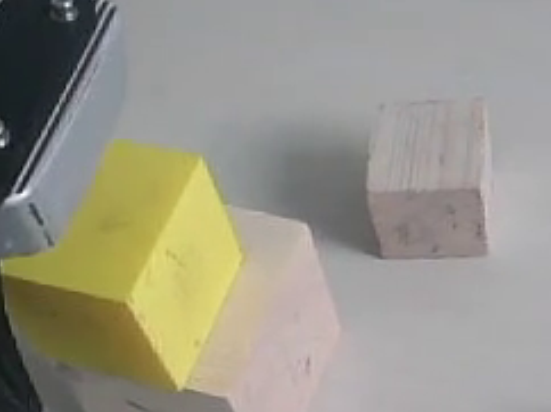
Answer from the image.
Operator: If detections are sorted by top-left-origin y in ascending order, which comes first, the smallest wood cube seen at column 429, row 176 or the yellow cube seen at column 126, row 299?
Robot: the smallest wood cube
Operator: Does nudging the yellow cube seen at column 126, row 299 on its right side, as the camera sees it, move it closer or farther, relative to the smallest wood cube seen at column 429, row 176?
Robot: farther
Operator: Which vertical line of a 3x3 composition grid lies closer to the yellow cube seen at column 126, row 299: right or left?
Robot: left
